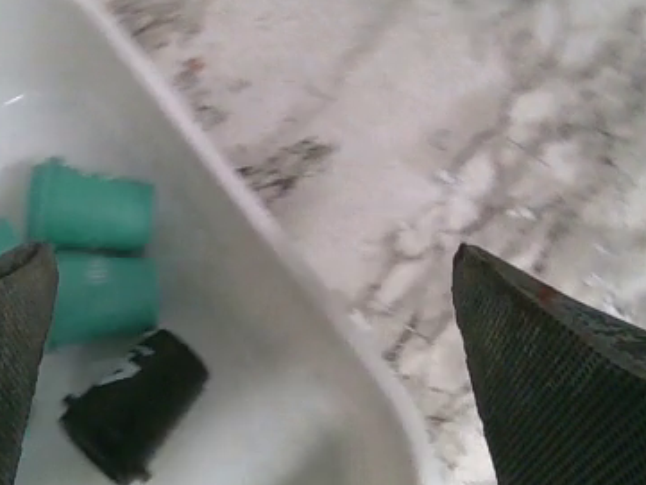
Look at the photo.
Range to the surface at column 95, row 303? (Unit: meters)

About 0.224 meters.

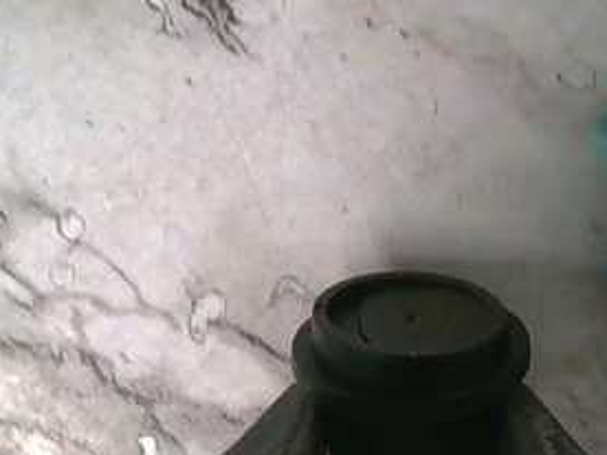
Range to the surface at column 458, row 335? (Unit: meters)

About 0.123 meters.

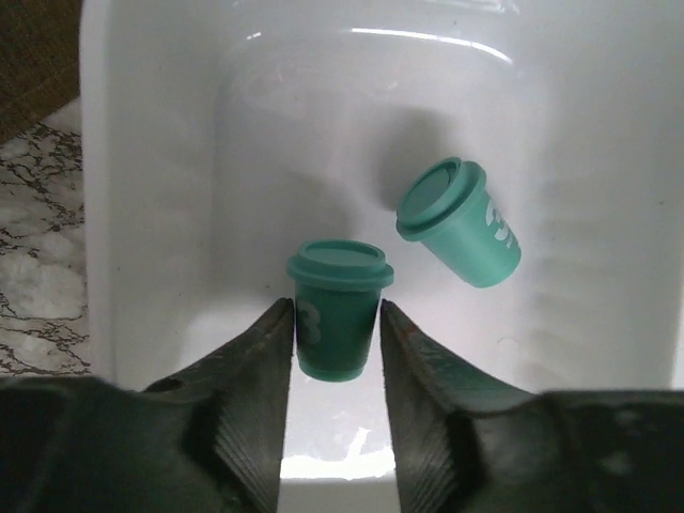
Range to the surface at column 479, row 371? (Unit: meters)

About 0.086 meters.

